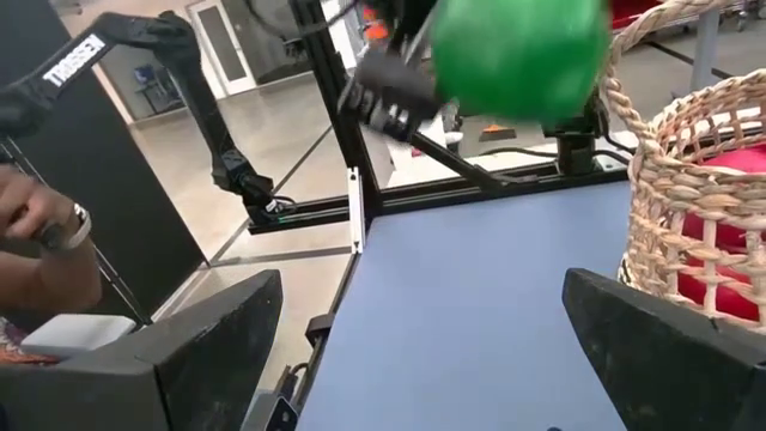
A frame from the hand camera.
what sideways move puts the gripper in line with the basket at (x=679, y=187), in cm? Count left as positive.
-18.0
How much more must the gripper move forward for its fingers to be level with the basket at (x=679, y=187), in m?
0.143
